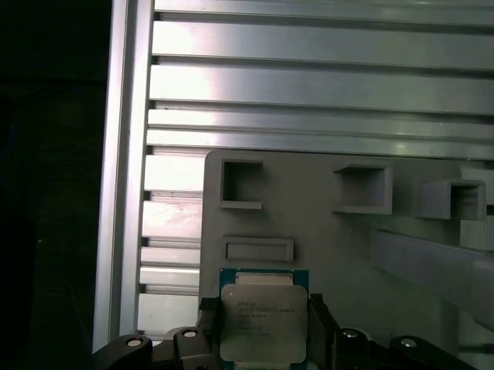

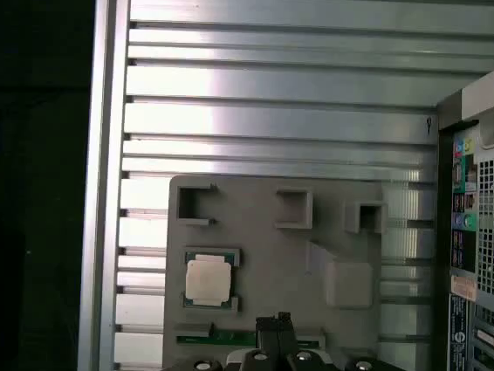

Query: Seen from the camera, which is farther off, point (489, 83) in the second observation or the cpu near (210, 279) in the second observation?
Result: The cpu near (210, 279) in the second observation.
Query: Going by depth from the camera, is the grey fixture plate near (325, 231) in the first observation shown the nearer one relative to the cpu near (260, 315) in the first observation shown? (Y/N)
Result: N.
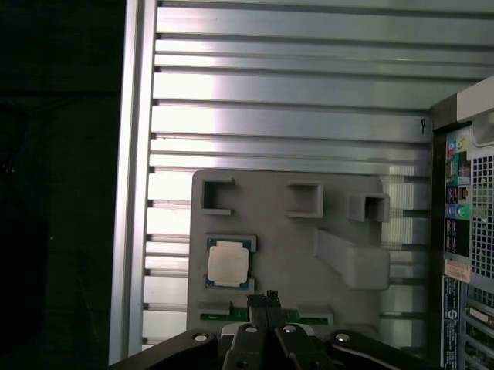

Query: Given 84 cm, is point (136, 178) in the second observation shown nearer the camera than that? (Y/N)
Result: Y.
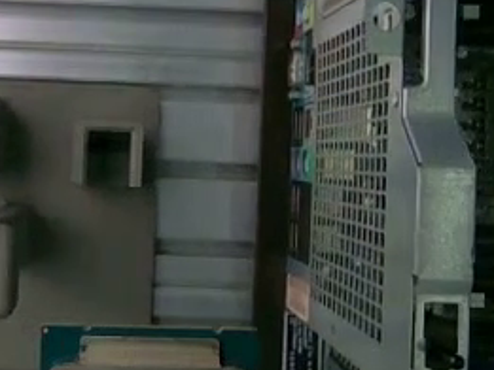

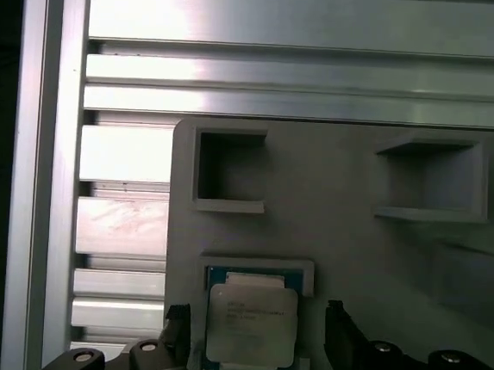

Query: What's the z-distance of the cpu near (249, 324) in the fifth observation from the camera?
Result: 16.5 cm.
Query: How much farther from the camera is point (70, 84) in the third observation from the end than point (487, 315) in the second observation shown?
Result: 91.3 cm.
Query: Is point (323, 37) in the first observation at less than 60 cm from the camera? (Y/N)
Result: Y.
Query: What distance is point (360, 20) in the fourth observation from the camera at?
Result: 28.5 cm.
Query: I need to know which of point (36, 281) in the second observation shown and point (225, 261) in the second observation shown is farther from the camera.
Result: Point (36, 281) in the second observation shown.
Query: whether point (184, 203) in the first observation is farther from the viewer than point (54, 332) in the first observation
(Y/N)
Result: N.
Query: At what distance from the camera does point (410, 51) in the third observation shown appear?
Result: 36.1 cm.
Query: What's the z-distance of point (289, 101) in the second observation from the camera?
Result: 36.6 cm.
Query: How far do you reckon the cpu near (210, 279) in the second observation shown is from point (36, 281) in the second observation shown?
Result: 113.9 cm.
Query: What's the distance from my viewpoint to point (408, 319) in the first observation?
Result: 25.6 cm.
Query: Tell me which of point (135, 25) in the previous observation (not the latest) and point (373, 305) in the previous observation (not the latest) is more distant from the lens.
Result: Point (135, 25) in the previous observation (not the latest).
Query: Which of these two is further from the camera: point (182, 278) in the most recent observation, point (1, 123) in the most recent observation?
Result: Point (1, 123) in the most recent observation.
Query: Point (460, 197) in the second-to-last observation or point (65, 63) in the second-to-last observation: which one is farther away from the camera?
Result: Point (65, 63) in the second-to-last observation.
